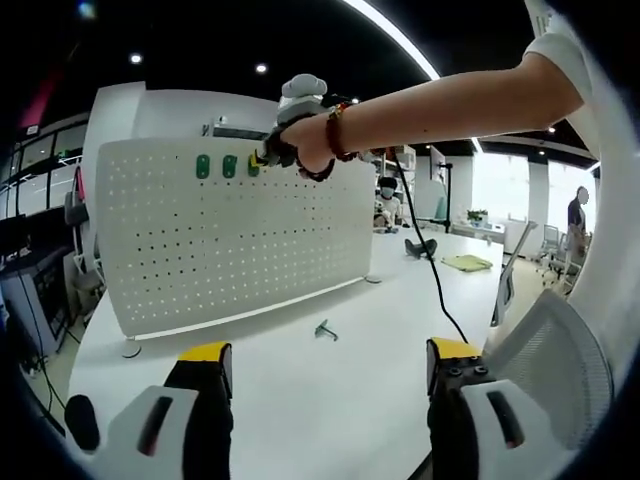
If I drew a straight line from the small green-grey hook at pixel (325, 329) to the white pegboard at pixel (235, 235), how long would it be in centimetres? Tell me briefly.
=> Just about 25.4 centimetres.
If I drew a straight line from the white desk at pixel (330, 385) to the spot at (266, 107), how long would it be in centimetres? Tell me briefly.
=> Just about 336.0 centimetres.
If I drew a straight line from the spot at (167, 125) to the spot at (245, 145), how long would it be in centimetres? Tell me briefly.
=> Just about 260.8 centimetres.
